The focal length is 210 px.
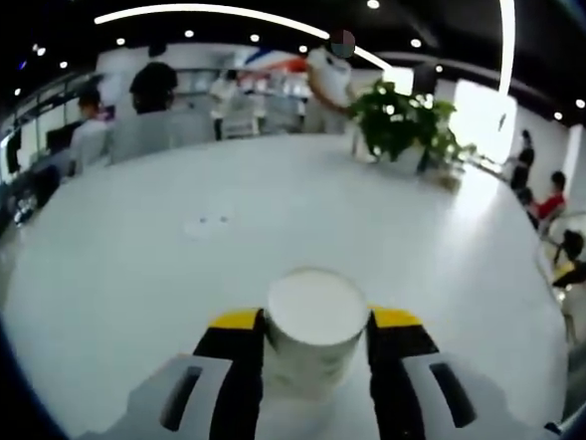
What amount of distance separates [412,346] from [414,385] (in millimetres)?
22

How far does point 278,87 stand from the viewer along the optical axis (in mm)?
4275

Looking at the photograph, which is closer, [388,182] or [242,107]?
[388,182]

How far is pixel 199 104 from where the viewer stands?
12.277 feet

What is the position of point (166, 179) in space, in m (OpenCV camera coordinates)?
(-0.298, -0.093, 0.427)

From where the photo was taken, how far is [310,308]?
9.6 centimetres

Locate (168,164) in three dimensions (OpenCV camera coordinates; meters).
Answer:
(-0.362, -0.157, 0.521)

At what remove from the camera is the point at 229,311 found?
171 millimetres

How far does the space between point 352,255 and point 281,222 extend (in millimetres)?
113

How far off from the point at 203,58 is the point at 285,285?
5.121 meters

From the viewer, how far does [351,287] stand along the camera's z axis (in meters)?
0.107

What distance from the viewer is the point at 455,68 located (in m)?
2.683

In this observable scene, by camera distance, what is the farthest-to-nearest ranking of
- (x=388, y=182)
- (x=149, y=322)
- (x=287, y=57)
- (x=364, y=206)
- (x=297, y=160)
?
(x=287, y=57), (x=297, y=160), (x=388, y=182), (x=364, y=206), (x=149, y=322)

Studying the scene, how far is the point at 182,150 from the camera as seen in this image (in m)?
0.665

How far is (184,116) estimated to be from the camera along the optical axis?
0.699 metres

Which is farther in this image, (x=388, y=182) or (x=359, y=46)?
(x=359, y=46)

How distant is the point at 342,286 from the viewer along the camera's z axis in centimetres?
10.8

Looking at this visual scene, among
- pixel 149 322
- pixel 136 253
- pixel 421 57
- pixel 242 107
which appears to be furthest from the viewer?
pixel 421 57

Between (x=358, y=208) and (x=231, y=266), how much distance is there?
0.244 metres

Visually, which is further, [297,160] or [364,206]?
[297,160]

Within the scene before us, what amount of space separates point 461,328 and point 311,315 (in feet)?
0.618

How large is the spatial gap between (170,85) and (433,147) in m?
2.187

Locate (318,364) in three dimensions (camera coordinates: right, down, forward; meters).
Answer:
(0.011, 0.070, 0.085)
